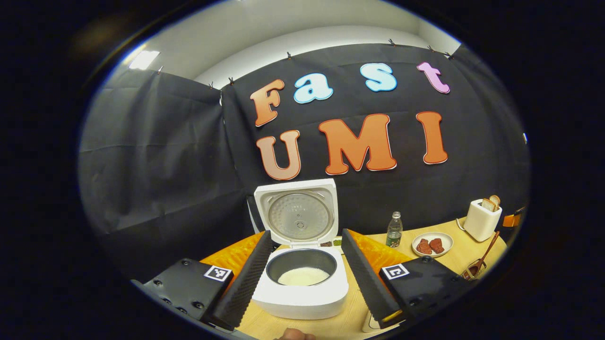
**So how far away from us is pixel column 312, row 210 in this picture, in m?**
Estimated at 0.441 m.

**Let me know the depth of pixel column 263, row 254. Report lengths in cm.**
About 11.3 cm.

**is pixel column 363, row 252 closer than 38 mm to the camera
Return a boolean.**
False

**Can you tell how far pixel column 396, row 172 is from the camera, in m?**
0.626 m.

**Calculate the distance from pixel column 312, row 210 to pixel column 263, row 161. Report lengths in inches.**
27.5 in or so.

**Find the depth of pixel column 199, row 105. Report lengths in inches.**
It's about 34.0 in away.

